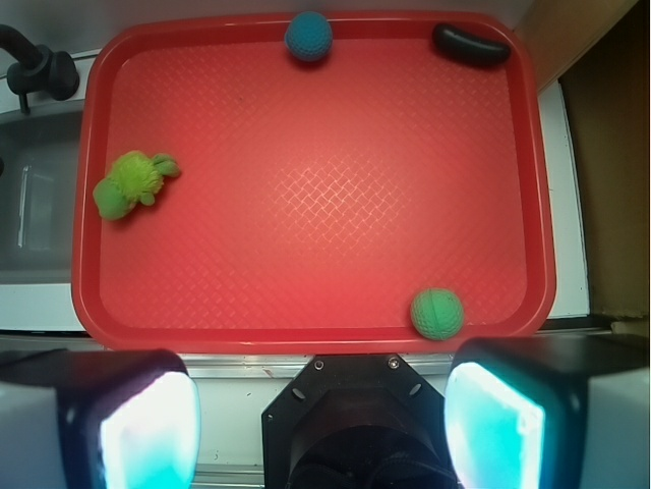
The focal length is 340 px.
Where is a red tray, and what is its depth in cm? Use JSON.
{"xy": [306, 194], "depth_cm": 30.4}
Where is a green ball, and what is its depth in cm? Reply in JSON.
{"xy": [437, 313], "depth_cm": 26.0}
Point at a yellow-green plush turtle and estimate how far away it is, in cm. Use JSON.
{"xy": [130, 183], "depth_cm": 28.4}
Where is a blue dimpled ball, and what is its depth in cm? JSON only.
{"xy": [308, 37], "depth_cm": 29.4}
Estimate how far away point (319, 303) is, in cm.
29.3
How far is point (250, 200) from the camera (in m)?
0.30
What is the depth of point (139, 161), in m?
0.28
